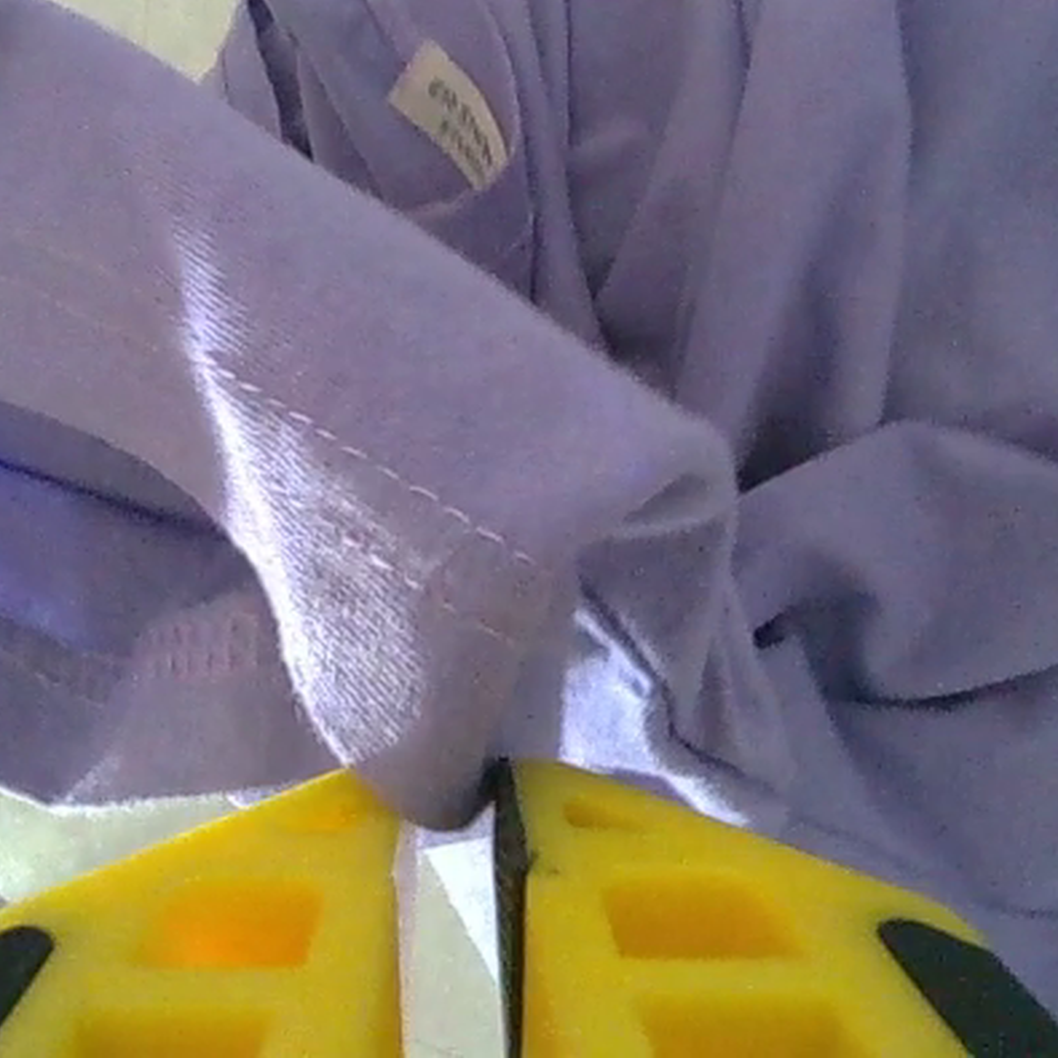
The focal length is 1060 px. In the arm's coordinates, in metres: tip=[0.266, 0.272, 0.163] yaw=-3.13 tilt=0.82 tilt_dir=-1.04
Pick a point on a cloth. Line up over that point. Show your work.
Cloth: at (705, 336)
Where the gripper would land: (457, 815)
Gap right in the image ~ 0.003 m
Gap up in the image ~ 0.069 m
Image right, in the arm's axes = (cos(yaw), sin(yaw)) = (cos(-3.13), sin(-3.13)) = (-1.000, -0.012)
Image up, in the arm's axes = (-sin(yaw), cos(yaw)) = (0.012, -1.000)
Move = gap right * image right + gap up * image up = 0.003 * (-1.000, -0.012) + 0.069 * (0.012, -1.000) = (-0.002, -0.069) m
Goal = tip + move = (0.266, 0.272) + (-0.002, -0.069) = (0.264, 0.203) m
Length of the move = sqrt((-0.002)**2 + (-0.069)**2) = 0.069 m
Already lined up (within 0.02 m)? 0.069 >= 0.02, so no
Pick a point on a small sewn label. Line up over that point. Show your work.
Small sewn label: at (432, 95)
Where the gripper would land: (457, 815)
Gap right in the image ~ -0.050 m
Gap up in the image ~ 0.131 m
Image right, in the arm's axes = (cos(yaw), sin(yaw)) = (cos(-3.13), sin(-3.13)) = (-1.000, -0.012)
Image up, in the arm's axes = (-sin(yaw), cos(yaw)) = (0.012, -1.000)
Move = gap right * image right + gap up * image up = -0.050 * (-1.000, -0.012) + 0.131 * (0.012, -1.000) = (0.052, -0.130) m
Goal = tip + move = (0.266, 0.272) + (0.052, -0.130) = (0.318, 0.142) m
Length of the move = sqrt(0.052**2 + (-0.130)**2) = 0.140 m
Already lined up (within 0.02 m)? 0.140 >= 0.02, so no
